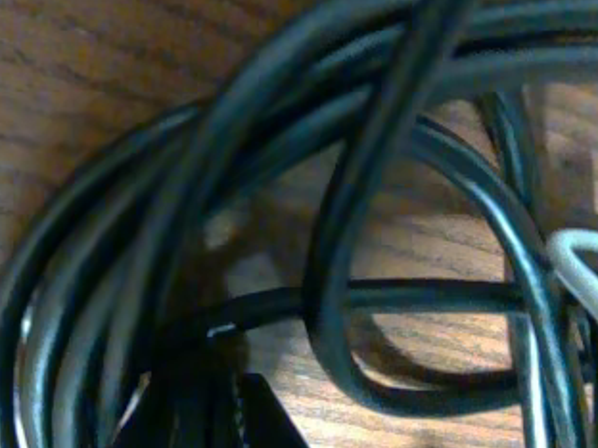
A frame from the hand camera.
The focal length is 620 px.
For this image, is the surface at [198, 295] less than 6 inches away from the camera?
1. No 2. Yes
2
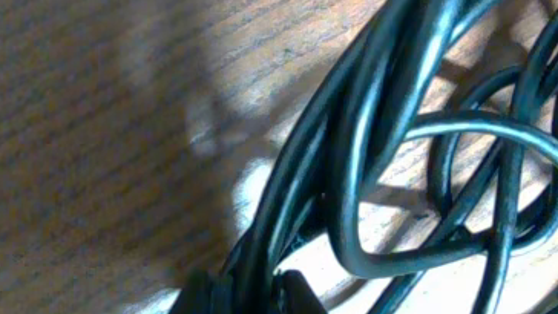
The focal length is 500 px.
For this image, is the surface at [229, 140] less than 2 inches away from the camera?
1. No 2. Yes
1
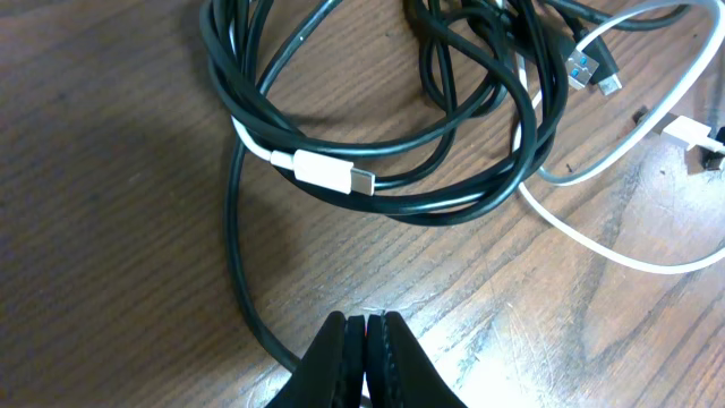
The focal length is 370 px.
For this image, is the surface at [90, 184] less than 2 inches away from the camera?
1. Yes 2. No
2
